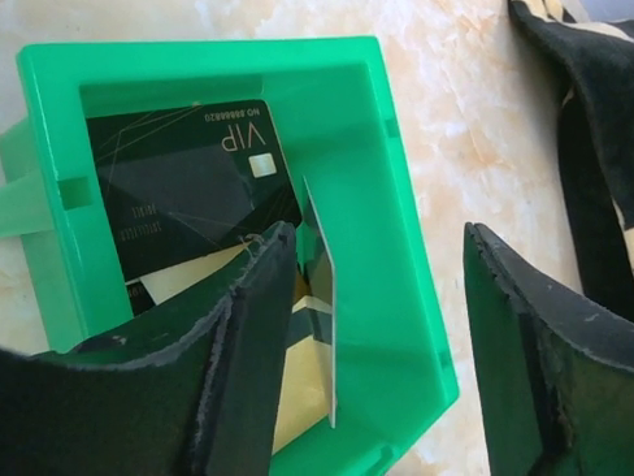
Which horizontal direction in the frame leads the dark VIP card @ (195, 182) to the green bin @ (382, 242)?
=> Right
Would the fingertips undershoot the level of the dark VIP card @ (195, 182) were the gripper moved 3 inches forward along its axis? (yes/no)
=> No
